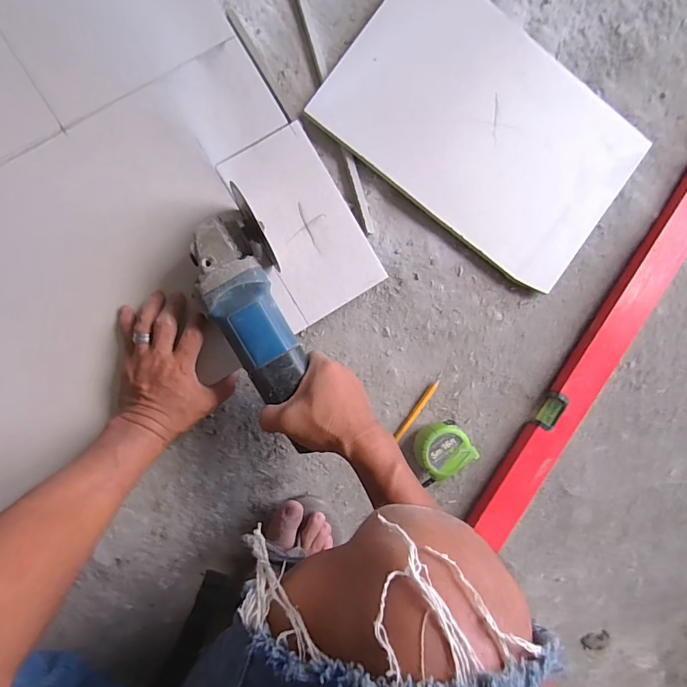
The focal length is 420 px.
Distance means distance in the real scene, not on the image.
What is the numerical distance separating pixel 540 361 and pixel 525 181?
0.229 metres

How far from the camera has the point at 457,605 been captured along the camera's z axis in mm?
176

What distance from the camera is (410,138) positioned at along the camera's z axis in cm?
52.3

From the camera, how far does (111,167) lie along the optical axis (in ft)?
1.437

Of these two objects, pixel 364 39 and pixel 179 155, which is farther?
pixel 364 39

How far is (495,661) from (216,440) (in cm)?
39.8

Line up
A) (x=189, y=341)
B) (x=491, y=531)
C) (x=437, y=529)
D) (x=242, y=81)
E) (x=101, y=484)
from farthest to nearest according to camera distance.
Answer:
1. (x=491, y=531)
2. (x=242, y=81)
3. (x=189, y=341)
4. (x=101, y=484)
5. (x=437, y=529)

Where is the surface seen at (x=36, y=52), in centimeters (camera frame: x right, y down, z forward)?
(-32.0, -30.2, 43.1)

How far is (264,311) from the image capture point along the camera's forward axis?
0.415 m

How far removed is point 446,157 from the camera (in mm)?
530

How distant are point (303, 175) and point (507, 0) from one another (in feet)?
1.138

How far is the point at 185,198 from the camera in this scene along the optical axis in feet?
1.503

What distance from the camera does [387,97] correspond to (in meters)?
0.517

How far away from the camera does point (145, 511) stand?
48.6 cm

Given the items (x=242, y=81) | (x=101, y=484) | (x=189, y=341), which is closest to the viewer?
(x=101, y=484)

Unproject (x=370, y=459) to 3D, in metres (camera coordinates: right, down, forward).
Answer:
(0.022, 0.102, 0.364)

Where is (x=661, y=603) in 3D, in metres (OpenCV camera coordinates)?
(0.434, 0.358, 0.585)

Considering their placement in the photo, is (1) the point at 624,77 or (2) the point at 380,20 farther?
(1) the point at 624,77

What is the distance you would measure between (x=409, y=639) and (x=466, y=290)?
0.444 metres

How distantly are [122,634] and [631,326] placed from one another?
738 mm

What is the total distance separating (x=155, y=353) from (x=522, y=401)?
1.477 ft

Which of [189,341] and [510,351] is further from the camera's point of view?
[510,351]

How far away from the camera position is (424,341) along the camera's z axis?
1.772ft
